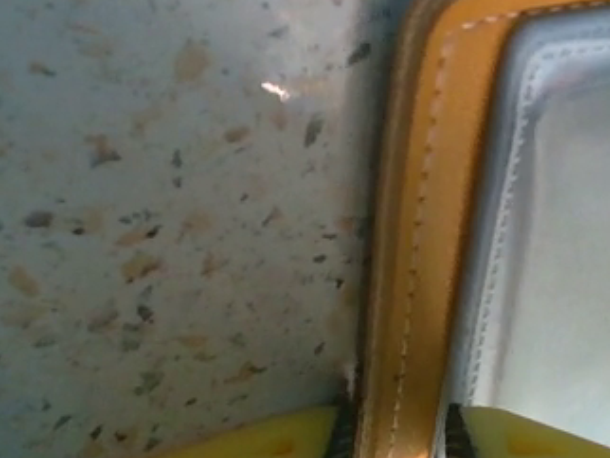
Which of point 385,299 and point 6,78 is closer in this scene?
point 6,78

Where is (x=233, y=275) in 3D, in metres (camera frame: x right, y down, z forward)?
(-0.007, 0.004, 0.073)

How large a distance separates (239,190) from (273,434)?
29 mm

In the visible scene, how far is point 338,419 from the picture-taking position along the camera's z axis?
0.085 metres

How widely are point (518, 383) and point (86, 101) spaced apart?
64mm

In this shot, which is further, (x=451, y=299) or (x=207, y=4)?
(x=451, y=299)

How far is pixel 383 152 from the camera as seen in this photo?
0.073m

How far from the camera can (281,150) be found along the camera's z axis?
0.068 m

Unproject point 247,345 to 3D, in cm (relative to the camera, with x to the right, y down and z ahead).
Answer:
(-0.6, 1.2, 7.9)

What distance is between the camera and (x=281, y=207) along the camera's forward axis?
72mm

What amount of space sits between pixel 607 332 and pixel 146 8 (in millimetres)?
73

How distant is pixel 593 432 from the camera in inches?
4.31

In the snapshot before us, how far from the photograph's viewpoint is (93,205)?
0.062 m

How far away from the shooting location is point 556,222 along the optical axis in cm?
8.0

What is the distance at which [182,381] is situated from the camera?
7.8 cm

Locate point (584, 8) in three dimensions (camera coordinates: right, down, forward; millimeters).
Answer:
(28, -22, 69)

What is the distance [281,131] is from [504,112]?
0.071 ft

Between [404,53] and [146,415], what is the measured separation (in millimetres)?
44

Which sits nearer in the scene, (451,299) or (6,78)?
(6,78)

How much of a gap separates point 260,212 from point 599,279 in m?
0.045

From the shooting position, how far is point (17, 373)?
0.067 metres
